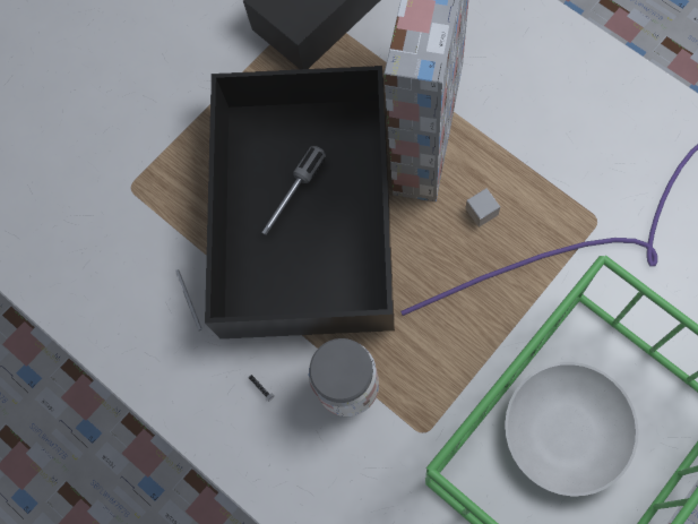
How far apart, point to point, are the box seen at <424, 82> and the screwdriver seen at <301, 175>? 29.4 centimetres
Does the screwdriver seen at <301, 175> appear deeper in the image than the box seen at <424, 82>? Yes
If you measured from the camera, would the spot at <138, 135> or the spot at <658, 353> be closer? The spot at <658, 353>
Distance, the cube seen at <482, 207> to the spot at <138, 135>? 43.5 centimetres
I'd like to know the distance between the spot at <658, 353> and the spot at <520, 457>. 19.8 centimetres
Estimate, in the real 3D scene, the distance from the spot at <302, 119> to the spot at <595, 374>. 46.7 centimetres
If you measured from the camera, how much farther would the spot at <302, 119> be than the spot at <595, 374>? 14.8 centimetres
Which one's nearer, the spot at <520, 457> or the spot at <349, 114>? The spot at <520, 457>
